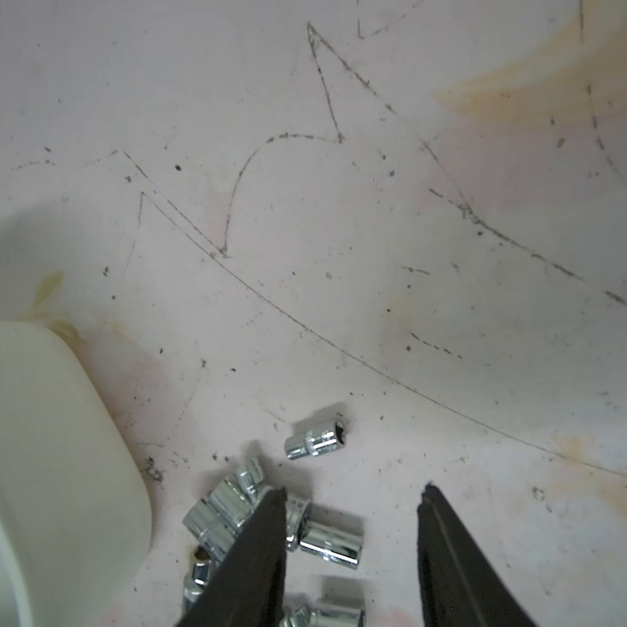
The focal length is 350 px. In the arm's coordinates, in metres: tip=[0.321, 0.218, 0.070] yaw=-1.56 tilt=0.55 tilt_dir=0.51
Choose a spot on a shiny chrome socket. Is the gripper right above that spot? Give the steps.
Shiny chrome socket: pixel (323, 438)
Spot straight below the gripper: (387, 437)
Error right in the picture ~ -0.028 m
Error up in the picture ~ -0.002 m
Picture right, in the arm's axes = (cos(yaw), sin(yaw)) = (cos(-1.56), sin(-1.56)) = (0.011, -1.000)
Picture up, in the arm's axes = (-sin(yaw), cos(yaw)) = (1.000, 0.011)
Move = error right * picture right + error up * picture up = -0.028 * (0.011, -1.000) + (-0.002) * (1.000, 0.011) = (-0.002, 0.028) m
New position = tip + move = (0.321, 0.218) + (-0.002, 0.028) = (0.319, 0.246) m
Length of the move = sqrt((-0.002)**2 + 0.028**2) = 0.028 m
Lined up (within 0.02 m)? 0.028 >= 0.02, so no
